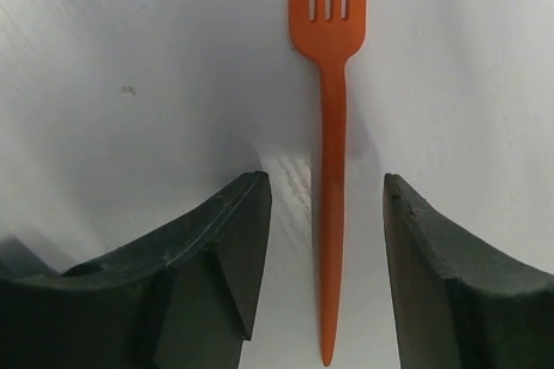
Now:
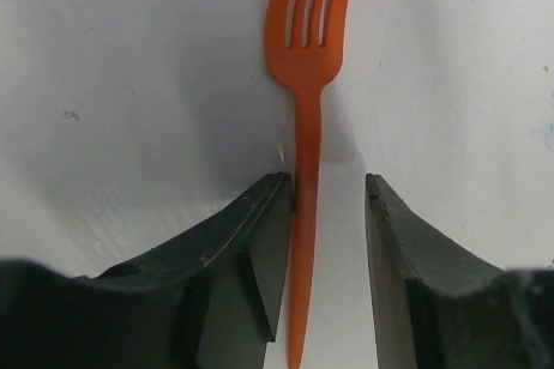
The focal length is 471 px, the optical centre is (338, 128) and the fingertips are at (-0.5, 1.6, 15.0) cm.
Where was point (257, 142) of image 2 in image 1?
[284, 119]
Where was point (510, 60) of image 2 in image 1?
[545, 23]
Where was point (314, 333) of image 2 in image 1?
[345, 322]
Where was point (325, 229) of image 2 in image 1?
[353, 216]
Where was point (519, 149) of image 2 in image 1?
out of view
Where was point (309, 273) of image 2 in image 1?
[339, 259]
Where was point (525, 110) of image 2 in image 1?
out of view
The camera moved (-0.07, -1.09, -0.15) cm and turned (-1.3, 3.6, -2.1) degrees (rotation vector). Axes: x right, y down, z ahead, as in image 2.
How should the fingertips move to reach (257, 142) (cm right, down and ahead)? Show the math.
Same point in image 1: (284, 119)
Lens distortion: small
With the camera's turn undone = (284, 119) rotated by (1.3, -3.6, 2.1) degrees = (254, 106)
Shift in y = 106 − 142 = -36 px
Pixels from centre = 106 − 128 = -22 px
Depth = (focal length × move down − pixels from centre × move ahead) ÷ shift = (471 × (-1.09) − (-22) × (-0.15)) ÷ (-36) = (-513.39 − 3.3) ÷ (-36) = -516.69 ÷ (-36) = 14.4 cm
Right of the camera = (x − centre x) × depth ÷ focal length = (257 − 338) × 14.4 ÷ 471 = -2.5 cm
Down from the camera = (y − centre y) × depth ÷ focal length = (142 − 128) × 14.4 ÷ 471 = 0.4 cm
From the fingertips = (right, down, depth) − fingertips = (-2.5, 0.4, 14.4) − (-0.5, 1.6, 15.0) = (-2.0, -1.2, -0.6) cm
If I closed now, would that point be between the fingertips? maybe
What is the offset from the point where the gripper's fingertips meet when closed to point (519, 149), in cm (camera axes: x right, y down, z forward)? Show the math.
Same point in image 1: out of view, so can't triangulate
Depth by eye ≈ 18.5 cm
Right of the camera = (x − centre x) × depth ÷ focal length = (519 − 338) × 18.5 ÷ 471 = 7.1 cm
Down from the camera = (y − centre y) × depth ÷ focal length = (149 − 128) × 18.5 ÷ 471 = 0.8 cm
From the fingertips = (right, down, depth) − fingertips = (7.1, 0.8, 18.5) − (-0.5, 1.6, 15.0) = (7.6, -0.8, 3.5) cm
If I closed now, would that point be between the fingertips? no
